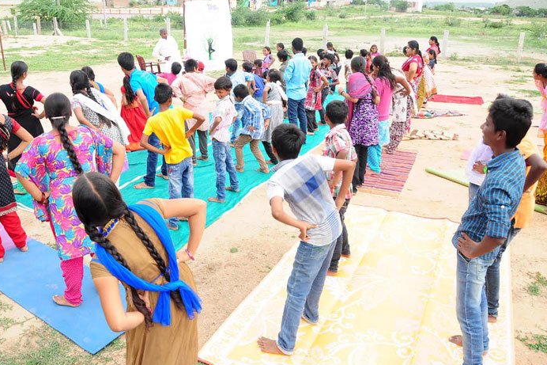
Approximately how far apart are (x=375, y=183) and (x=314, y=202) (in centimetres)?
383

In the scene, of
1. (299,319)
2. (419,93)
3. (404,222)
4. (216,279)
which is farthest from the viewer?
(419,93)

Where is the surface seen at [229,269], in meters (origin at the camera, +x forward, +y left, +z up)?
(4.12, 0.41, -0.82)

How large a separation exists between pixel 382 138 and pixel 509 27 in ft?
121

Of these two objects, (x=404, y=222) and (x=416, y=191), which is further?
(x=416, y=191)

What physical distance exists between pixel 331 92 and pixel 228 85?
7146mm

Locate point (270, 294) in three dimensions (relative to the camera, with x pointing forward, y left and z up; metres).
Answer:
(3.58, 0.02, -0.92)

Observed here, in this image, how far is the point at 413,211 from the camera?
534 centimetres

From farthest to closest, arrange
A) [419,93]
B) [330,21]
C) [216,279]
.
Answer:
[330,21] > [419,93] > [216,279]

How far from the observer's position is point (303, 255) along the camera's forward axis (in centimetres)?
268

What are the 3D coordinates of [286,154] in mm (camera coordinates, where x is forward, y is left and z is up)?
(2625, -78, 165)

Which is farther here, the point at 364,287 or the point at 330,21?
the point at 330,21

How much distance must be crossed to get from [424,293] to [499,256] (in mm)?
986

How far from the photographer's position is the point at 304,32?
111 feet

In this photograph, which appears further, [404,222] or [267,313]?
[404,222]

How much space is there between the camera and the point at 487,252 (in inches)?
90.3

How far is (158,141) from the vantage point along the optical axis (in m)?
6.09

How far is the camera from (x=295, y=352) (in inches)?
116

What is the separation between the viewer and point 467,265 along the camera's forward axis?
8.16 ft

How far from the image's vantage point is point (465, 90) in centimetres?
1369

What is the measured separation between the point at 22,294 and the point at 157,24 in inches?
1403

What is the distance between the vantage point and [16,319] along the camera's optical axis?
3.37 meters

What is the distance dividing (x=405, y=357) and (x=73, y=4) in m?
38.1
